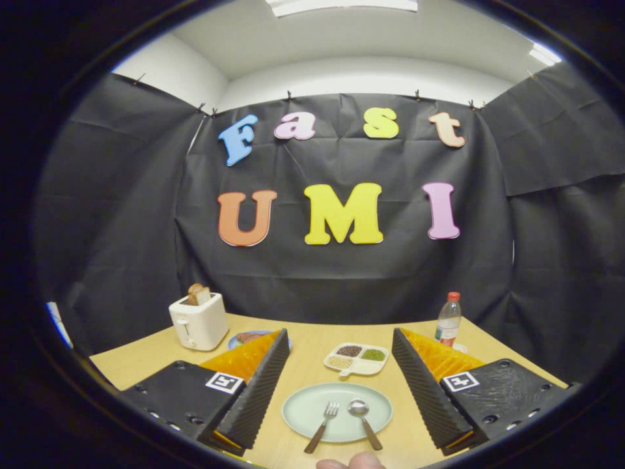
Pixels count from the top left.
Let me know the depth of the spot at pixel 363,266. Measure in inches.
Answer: 35.5
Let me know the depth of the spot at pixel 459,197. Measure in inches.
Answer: 32.7
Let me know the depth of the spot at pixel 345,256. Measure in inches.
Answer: 36.3
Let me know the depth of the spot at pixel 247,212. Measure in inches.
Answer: 39.6
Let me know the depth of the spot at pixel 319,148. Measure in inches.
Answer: 38.6
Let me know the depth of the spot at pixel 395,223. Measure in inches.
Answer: 35.3
